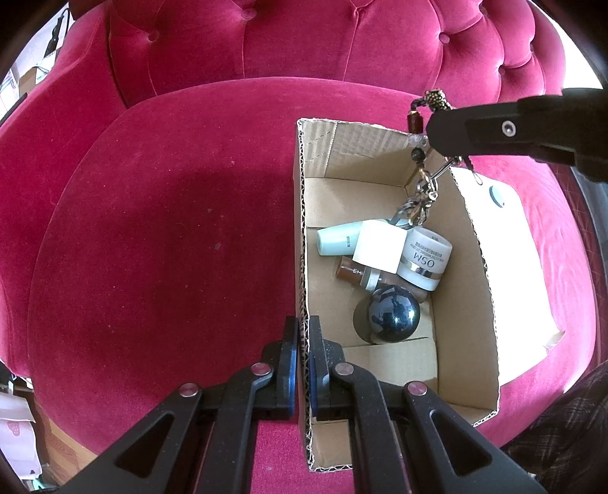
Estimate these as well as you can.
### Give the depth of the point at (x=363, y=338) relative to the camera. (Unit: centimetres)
About 15.4 centimetres.

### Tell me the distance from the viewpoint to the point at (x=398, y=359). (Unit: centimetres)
About 15.2 centimetres.

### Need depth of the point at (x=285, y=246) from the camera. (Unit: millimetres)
About 184 millimetres.

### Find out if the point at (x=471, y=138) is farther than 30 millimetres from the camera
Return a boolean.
True

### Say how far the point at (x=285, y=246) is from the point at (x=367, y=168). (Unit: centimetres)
About 10.1 centimetres.

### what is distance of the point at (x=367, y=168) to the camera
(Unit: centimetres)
About 19.2 centimetres.

